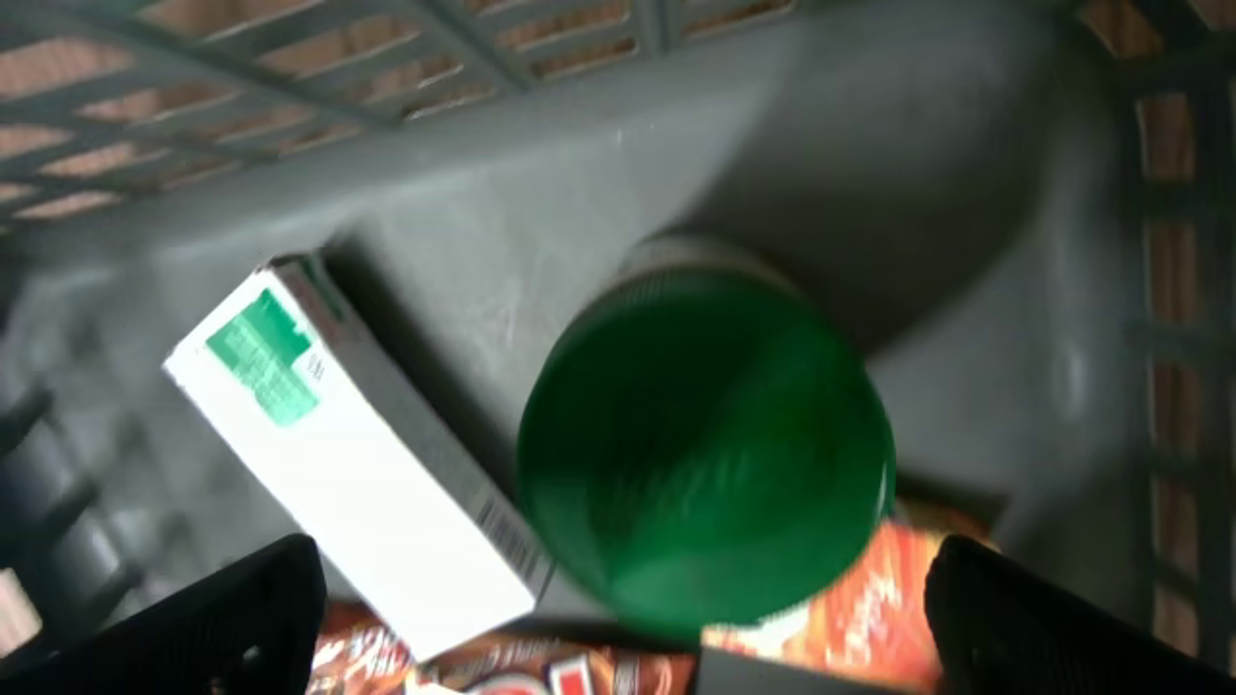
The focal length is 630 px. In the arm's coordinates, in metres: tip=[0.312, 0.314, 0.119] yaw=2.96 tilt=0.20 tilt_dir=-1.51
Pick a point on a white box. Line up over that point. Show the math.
White box: pixel (280, 367)
Going straight down, the gripper lands at: (620, 529)
Error right in the picture ≈ -0.100 m
Error up in the picture ≈ 0.006 m
Picture right, in the arm's axes = (cos(yaw), sin(yaw)) = (cos(2.96), sin(2.96)) = (-0.984, 0.181)
Picture up, in the arm's axes = (-sin(yaw), cos(yaw)) = (-0.181, -0.984)
Move = error right × picture right + error up × picture up = -0.100 × (-0.984, 0.181) + 0.006 × (-0.181, -0.984) = (0.097, -0.024) m
Target = tip + move = (0.312, 0.314) + (0.097, -0.024) = (0.409, 0.290) m
Distance to move = √(0.097² + (-0.024)²) = 0.100 m
Already lined up (within 0.02 m)? 0.100 ≥ 0.02, so no
